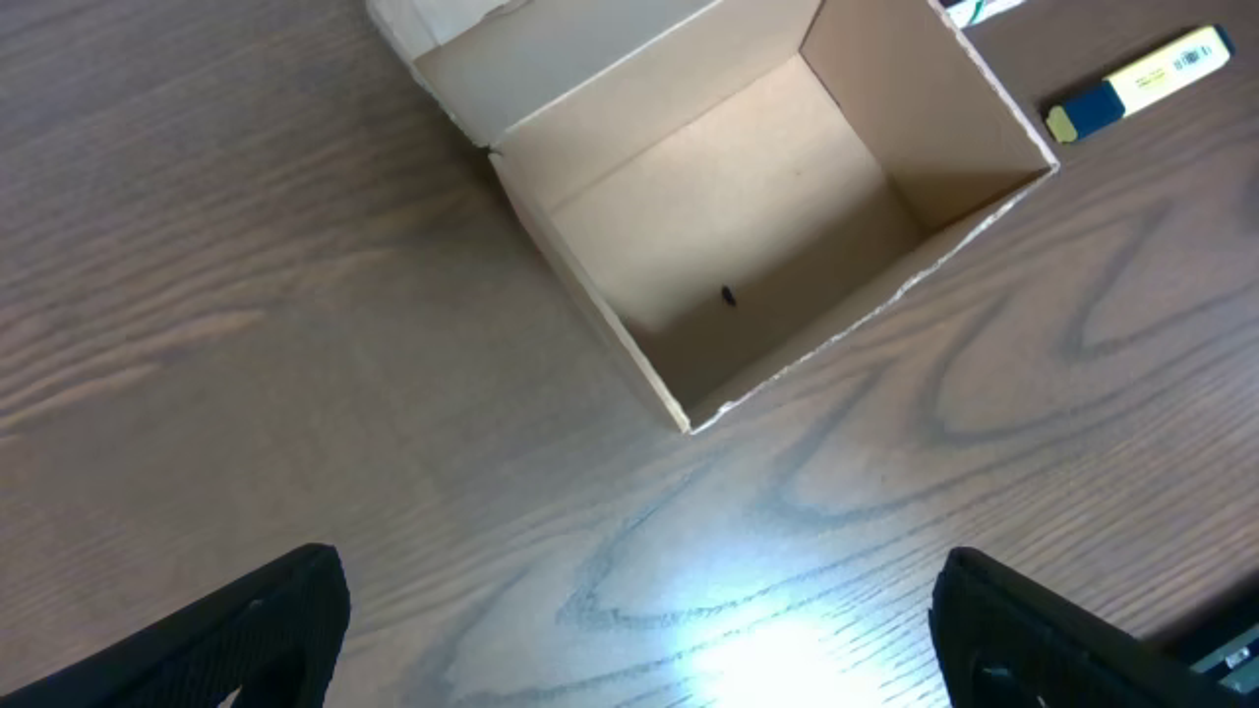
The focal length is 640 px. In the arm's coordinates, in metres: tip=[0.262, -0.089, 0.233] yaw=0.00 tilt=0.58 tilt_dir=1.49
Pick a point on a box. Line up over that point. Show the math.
Box: at (758, 150)
Where the gripper would land: (606, 476)
Offset right in the image ≈ 0.082 m
Offset up in the image ≈ 0.182 m
Image right, in the arm's axes = (cos(yaw), sin(yaw)) = (cos(0.00), sin(0.00)) = (1.000, 0.000)
Image up, in the arm's axes = (-sin(yaw), cos(yaw)) = (0.000, 1.000)
Move = offset right × image right + offset up × image up = 0.082 × (1.000, 0.000) + 0.182 × (0.000, 1.000) = (0.082, 0.182) m
New position = tip + move = (0.262, -0.089) + (0.082, 0.182) = (0.344, 0.093) m
Distance to move = √(0.082² + 0.182²) = 0.200 m
Lined up already (within 0.02 m)? 0.200 ≥ 0.02, so no
